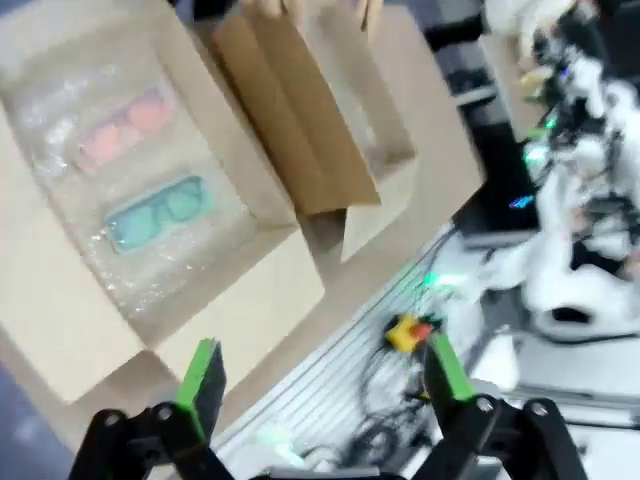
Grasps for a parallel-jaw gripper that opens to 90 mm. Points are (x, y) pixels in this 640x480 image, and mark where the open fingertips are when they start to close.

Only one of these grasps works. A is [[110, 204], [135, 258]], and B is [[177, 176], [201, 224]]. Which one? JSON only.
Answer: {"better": "B", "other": "slips"}

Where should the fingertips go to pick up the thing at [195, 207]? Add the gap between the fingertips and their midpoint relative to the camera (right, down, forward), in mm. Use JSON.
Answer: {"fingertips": [[157, 184], [179, 237]], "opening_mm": 78, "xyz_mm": [-204, -47, 461]}

